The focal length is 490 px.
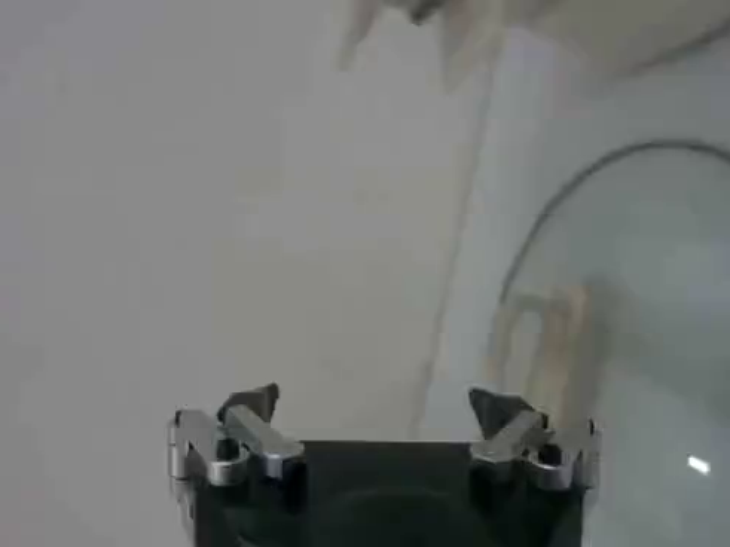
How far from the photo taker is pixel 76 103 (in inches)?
20.22

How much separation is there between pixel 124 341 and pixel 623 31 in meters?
0.547

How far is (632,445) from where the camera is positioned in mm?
274

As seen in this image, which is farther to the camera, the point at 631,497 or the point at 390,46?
the point at 390,46

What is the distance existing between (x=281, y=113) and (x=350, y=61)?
3.79 inches

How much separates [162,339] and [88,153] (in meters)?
0.221

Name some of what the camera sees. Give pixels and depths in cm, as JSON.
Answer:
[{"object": "handle", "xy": [543, 350], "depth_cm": 36.0}]

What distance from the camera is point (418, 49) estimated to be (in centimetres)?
55.8

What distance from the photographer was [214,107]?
53.3 cm

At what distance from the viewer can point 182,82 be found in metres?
0.525

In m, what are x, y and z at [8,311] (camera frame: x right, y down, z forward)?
(-0.400, 0.042, 0.533)

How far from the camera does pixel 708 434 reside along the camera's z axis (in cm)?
22.9

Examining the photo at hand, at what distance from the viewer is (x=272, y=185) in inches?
21.80

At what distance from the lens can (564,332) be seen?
33.3 centimetres

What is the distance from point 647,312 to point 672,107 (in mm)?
115

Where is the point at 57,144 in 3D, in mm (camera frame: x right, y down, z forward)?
(-333, -139, 517)

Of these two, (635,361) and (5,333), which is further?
(5,333)
